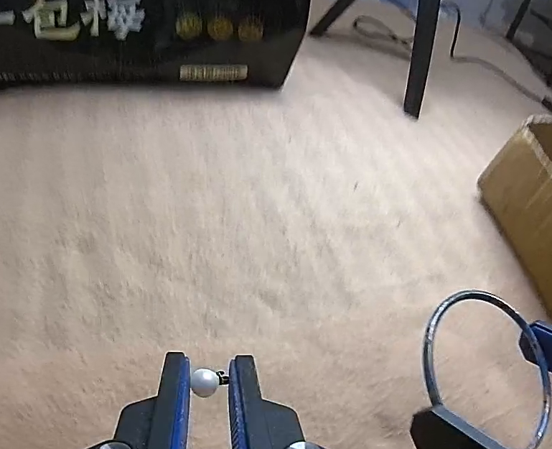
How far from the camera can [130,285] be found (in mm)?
179

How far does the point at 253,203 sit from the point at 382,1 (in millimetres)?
514

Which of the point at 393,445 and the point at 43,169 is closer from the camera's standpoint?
the point at 393,445

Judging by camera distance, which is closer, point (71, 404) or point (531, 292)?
point (71, 404)

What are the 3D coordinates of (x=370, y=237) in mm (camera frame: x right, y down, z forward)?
(52, 6, 237)

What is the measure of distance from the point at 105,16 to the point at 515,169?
273 millimetres

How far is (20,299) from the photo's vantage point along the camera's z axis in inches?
6.27

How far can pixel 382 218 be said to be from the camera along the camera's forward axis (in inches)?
9.82

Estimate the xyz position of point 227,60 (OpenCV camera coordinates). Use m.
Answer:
(-0.030, -0.109, 0.279)

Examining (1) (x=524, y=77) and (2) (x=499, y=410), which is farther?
(1) (x=524, y=77)

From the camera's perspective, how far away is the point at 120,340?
162mm

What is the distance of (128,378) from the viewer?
0.502ft

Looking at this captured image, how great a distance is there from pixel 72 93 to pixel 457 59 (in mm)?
437

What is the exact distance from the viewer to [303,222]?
0.230 m

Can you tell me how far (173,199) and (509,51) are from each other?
2.142ft

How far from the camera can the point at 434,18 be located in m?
0.322

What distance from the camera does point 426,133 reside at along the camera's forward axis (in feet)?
1.092
